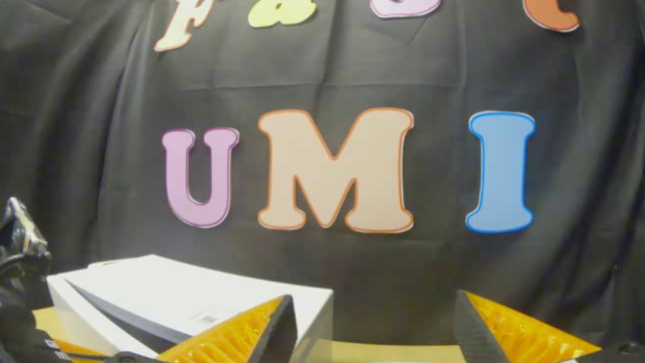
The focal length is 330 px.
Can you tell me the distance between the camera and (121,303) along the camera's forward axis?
14.36 inches

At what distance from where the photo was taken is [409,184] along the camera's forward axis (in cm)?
68.5

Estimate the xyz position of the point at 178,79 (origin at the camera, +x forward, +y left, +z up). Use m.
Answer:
(0.882, 0.462, 0.349)

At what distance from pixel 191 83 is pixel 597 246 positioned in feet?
4.016

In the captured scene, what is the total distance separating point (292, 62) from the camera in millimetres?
780

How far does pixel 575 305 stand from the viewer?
559 mm

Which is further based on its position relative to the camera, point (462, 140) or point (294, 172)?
point (294, 172)

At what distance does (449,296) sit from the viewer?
64.9 centimetres

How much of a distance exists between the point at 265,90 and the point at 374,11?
1.236 feet

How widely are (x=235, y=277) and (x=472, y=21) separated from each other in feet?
2.817

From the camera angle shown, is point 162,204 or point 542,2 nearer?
point 542,2

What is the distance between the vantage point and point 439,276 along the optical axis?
2.159 feet

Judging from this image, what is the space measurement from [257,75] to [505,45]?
65.3 cm

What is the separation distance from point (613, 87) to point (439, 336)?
0.843m

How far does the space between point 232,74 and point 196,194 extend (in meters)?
0.388

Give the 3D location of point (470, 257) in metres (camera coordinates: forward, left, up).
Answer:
(0.642, -0.324, -0.198)

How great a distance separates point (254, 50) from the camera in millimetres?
816

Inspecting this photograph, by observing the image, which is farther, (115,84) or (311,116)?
(115,84)

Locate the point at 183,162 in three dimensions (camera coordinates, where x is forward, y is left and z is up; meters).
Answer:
(0.850, 0.398, 0.055)

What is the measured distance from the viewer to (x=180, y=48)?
89.8cm

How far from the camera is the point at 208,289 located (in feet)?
1.571
